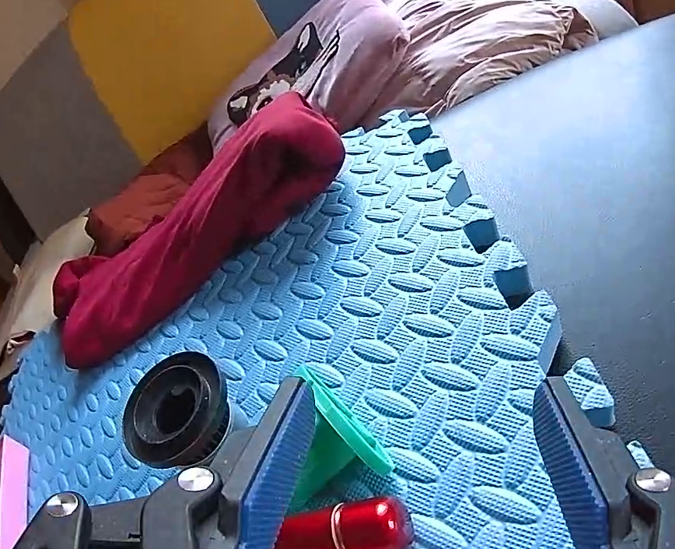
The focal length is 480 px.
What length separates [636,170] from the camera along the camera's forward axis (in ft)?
0.825

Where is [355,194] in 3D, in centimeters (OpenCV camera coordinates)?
(1.3, -6.1, 36.0)

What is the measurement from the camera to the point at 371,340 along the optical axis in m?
0.257

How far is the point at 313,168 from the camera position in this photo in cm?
34.6

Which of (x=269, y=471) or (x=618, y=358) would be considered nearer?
(x=269, y=471)

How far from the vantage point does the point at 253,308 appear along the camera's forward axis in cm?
32.7

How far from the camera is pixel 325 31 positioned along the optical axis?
0.647 metres

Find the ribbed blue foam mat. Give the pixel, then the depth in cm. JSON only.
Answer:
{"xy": [403, 291], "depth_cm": 27.1}

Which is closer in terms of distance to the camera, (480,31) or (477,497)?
(477,497)

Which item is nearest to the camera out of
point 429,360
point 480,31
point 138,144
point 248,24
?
point 429,360

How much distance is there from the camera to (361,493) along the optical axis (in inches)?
7.95

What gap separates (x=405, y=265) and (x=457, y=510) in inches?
5.89

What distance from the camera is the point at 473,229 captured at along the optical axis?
0.908 feet

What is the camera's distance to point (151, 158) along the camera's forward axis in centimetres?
94.5

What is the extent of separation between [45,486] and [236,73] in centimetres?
78.3

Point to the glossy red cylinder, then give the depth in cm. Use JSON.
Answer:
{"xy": [348, 529], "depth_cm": 16.5}

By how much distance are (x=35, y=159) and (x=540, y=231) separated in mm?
1104

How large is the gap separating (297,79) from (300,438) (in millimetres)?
649

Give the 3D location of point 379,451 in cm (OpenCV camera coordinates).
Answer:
(1.6, 7.6, 19.5)
